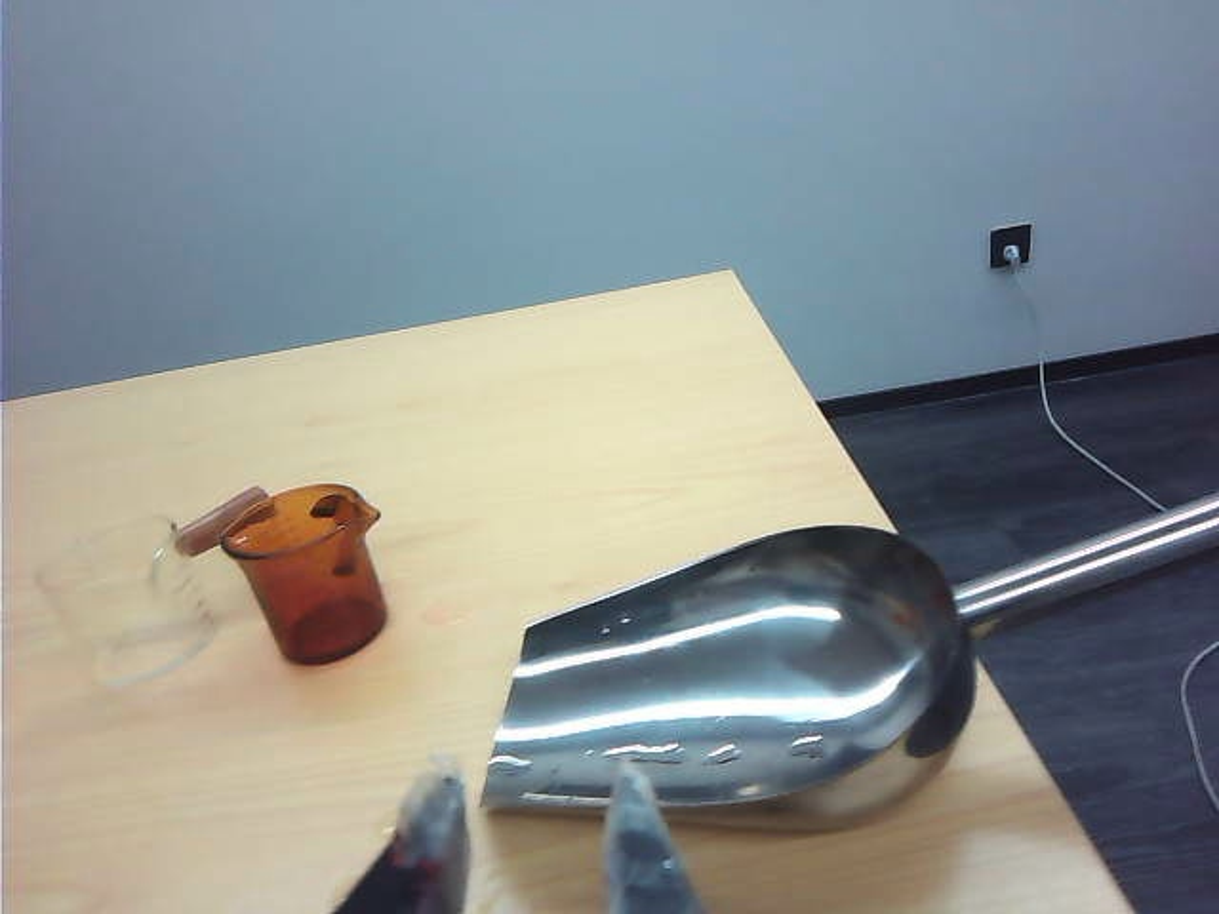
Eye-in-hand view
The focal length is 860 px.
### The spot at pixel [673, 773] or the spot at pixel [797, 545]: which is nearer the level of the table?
spot at pixel [673, 773]

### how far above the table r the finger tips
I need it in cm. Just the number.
16.4

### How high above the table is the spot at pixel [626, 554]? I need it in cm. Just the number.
0.0

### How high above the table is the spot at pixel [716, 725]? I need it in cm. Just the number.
2.0

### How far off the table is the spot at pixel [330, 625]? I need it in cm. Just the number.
1.7

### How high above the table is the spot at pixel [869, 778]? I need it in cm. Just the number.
2.3

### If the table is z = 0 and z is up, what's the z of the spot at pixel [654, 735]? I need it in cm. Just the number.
1.7

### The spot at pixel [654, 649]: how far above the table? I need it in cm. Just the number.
2.4

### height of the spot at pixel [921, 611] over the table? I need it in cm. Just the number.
4.6

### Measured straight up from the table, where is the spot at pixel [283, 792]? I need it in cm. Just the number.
0.0

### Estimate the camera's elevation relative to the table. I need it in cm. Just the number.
24.0

